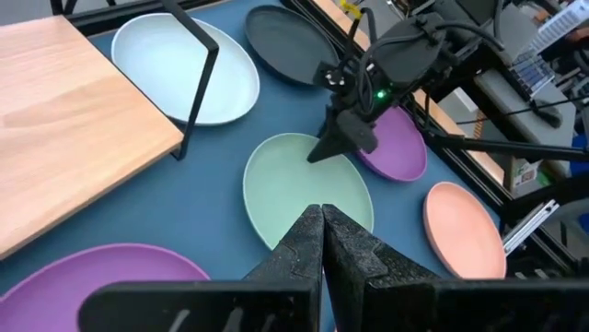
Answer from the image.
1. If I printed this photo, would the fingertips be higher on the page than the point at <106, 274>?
yes
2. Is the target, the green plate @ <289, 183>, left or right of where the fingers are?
left
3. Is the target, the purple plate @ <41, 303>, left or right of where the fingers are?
left
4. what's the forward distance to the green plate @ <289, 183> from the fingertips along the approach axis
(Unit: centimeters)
28.7cm
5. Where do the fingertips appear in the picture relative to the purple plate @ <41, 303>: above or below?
above
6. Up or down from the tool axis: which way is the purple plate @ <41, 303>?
down
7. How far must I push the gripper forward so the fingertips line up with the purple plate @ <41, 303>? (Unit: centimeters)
8.7cm
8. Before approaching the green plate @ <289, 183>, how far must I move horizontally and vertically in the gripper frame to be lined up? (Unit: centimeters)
left 2.2cm / down 10.6cm
